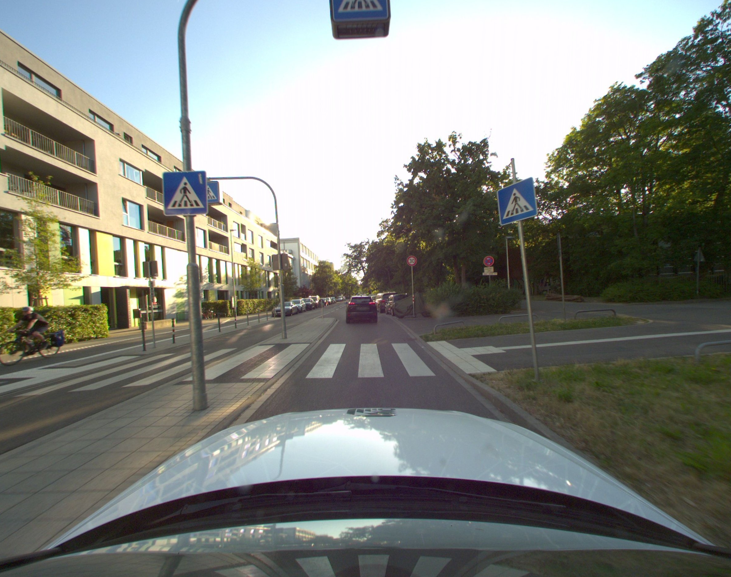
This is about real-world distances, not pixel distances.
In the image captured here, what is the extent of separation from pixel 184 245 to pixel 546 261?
3547 cm

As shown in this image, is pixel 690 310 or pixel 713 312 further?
pixel 690 310

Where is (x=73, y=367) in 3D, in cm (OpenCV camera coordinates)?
(-821, 220, 839)

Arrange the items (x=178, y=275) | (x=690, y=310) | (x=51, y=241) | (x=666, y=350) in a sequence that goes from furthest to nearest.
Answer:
(x=178, y=275) → (x=51, y=241) → (x=690, y=310) → (x=666, y=350)

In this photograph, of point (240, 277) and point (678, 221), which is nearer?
point (678, 221)

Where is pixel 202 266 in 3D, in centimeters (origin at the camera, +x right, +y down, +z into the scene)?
(-1783, -230, 3285)

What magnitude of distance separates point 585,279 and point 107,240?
37741 millimetres

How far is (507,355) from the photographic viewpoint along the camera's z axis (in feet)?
22.7

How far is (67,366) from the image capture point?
332 inches

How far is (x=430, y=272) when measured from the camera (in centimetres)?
2825

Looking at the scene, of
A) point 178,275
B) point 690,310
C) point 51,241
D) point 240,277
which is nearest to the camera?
point 690,310

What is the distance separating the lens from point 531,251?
3065cm

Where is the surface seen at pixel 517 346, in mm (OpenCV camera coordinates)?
(4003, 1507, 7784)

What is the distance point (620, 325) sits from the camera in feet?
32.2

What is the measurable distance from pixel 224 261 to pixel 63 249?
77.8ft

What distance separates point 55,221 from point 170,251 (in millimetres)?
13334

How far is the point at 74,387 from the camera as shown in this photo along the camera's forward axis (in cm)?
603

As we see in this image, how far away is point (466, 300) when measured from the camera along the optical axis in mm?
17100

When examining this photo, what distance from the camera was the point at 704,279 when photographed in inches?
714

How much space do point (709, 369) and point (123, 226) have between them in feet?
97.4

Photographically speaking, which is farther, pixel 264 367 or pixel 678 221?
pixel 678 221

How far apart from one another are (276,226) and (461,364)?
8258 millimetres

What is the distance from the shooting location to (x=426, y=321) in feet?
50.8
